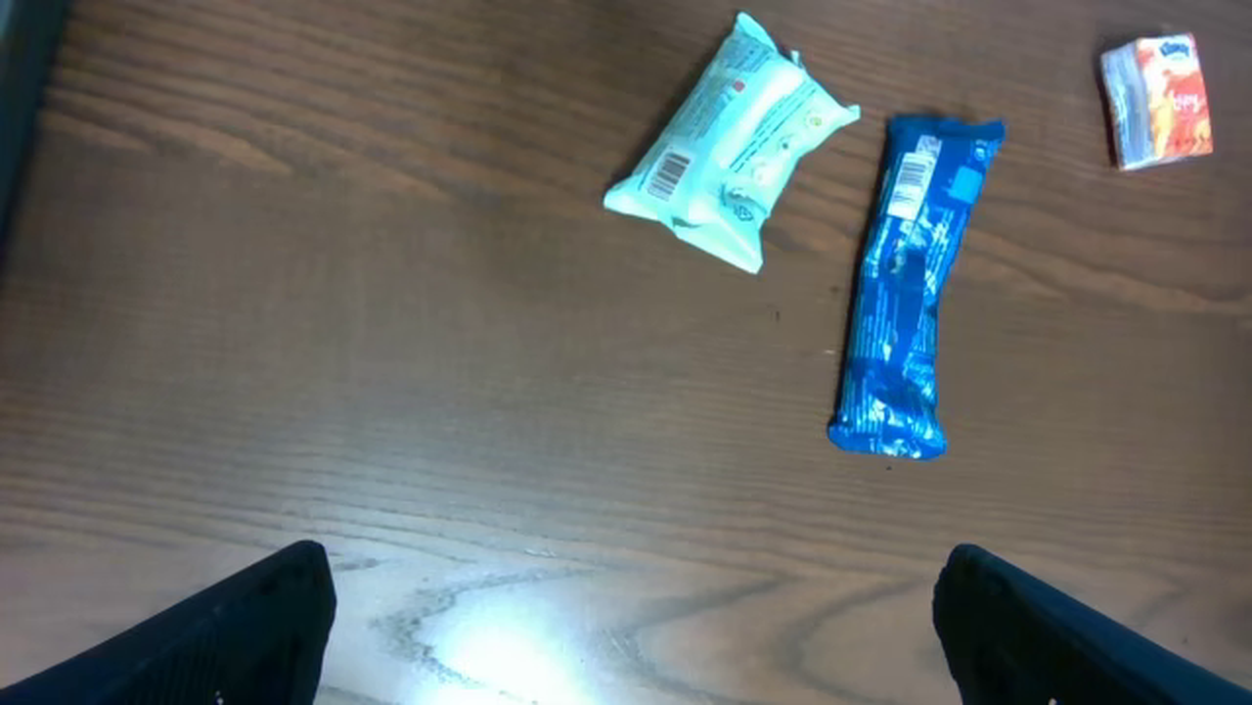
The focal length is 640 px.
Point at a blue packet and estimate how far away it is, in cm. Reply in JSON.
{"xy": [941, 149], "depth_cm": 34.2}
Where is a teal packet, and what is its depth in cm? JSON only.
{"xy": [758, 114], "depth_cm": 31.6}
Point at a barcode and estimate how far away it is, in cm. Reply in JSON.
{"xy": [675, 163], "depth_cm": 31.1}
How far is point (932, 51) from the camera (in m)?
0.376
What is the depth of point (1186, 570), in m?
0.413
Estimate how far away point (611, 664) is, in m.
0.333
